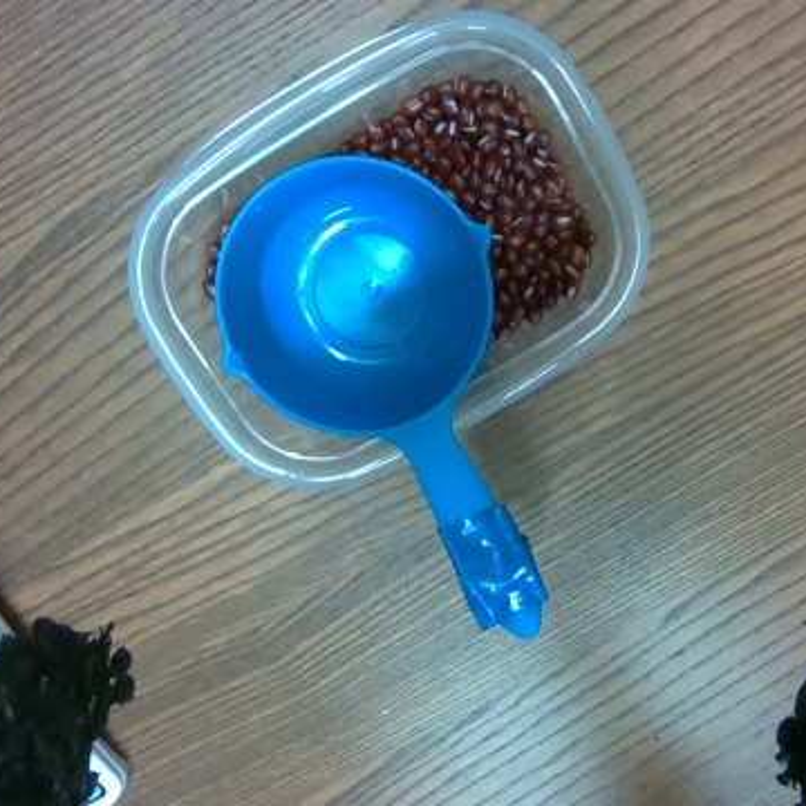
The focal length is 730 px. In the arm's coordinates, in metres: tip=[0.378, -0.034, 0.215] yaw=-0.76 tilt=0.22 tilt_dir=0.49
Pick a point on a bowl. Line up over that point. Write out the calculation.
Bowl: at (471, 43)
Where the gripper would land: (431, 410)
Gap right in the image ≈ 0.012 m
Gap up in the image ≈ 0.112 m
Image right, in the arm's axes = (cos(yaw), sin(yaw)) = (cos(-0.76), sin(-0.76)) = (0.725, -0.689)
Image up, in the arm's axes = (-sin(yaw), cos(yaw)) = (0.689, 0.725)
Move = gap right × image right + gap up × image up = 0.012 × (0.725, -0.689) + 0.112 × (0.689, 0.725) = (0.086, 0.073) m
New position = tip + move = (0.378, -0.034) + (0.086, 0.073) = (0.464, 0.039) m
Length of the move = √(0.086² + 0.073²) = 0.113 m
Lined up already (within 0.02 m)? 0.113 ≥ 0.02, so no
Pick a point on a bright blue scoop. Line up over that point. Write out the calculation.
Bright blue scoop: at (350, 280)
Where the gripper would land: (431, 410)
Gap right in the image ≈ -0.028 m
Gap up in the image ≈ 0.038 m
Image right, in the arm's axes = (cos(yaw), sin(yaw)) = (cos(-0.76), sin(-0.76)) = (0.725, -0.689)
Image up, in the arm's axes = (-sin(yaw), cos(yaw)) = (0.689, 0.725)
Move = gap right × image right + gap up × image up = -0.028 × (0.725, -0.689) + 0.038 × (0.689, 0.725) = (0.006, 0.047) m
New position = tip + move = (0.378, -0.034) + (0.006, 0.047) = (0.384, 0.013) m
Length of the move = √(0.006² + 0.047²) = 0.047 m
Lined up already (within 0.02 m)? 0.047 ≥ 0.02, so no
